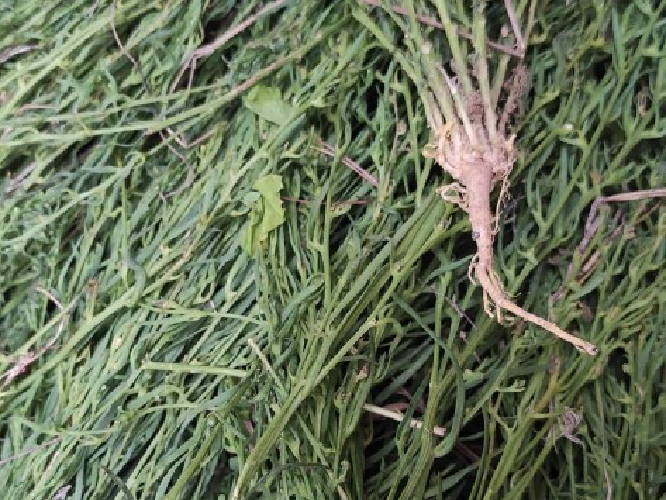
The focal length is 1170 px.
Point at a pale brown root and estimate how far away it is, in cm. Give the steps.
Position in the image: (476, 200)
Endpoints: (454, 124), (583, 354)
Span in pixels = √((583 - 454)² + (354 - 124)²) = 264 px
True span ≈ 8.4 cm
Depth = focal length × true span / span in pixels = 1170 × 8.4 / 264 = 37.2 cm
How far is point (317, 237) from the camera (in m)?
0.40
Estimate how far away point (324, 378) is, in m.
0.38
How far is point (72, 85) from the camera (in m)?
0.44
